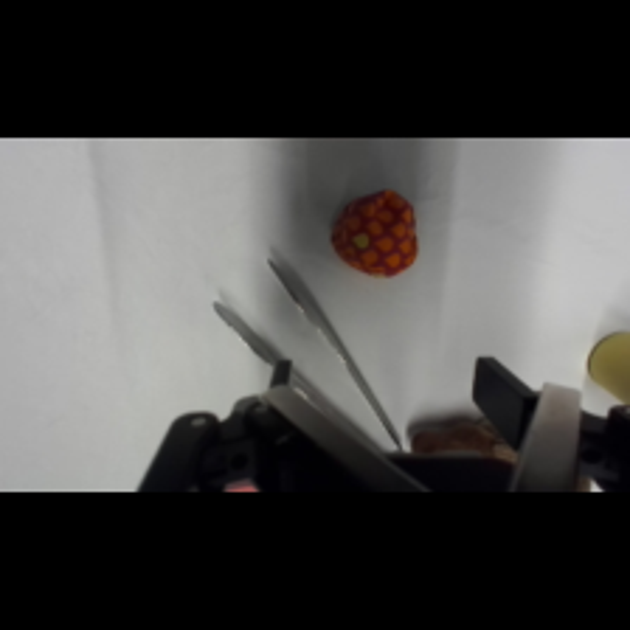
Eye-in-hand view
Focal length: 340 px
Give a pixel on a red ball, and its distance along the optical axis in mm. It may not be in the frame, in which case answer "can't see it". [375, 234], 246 millimetres
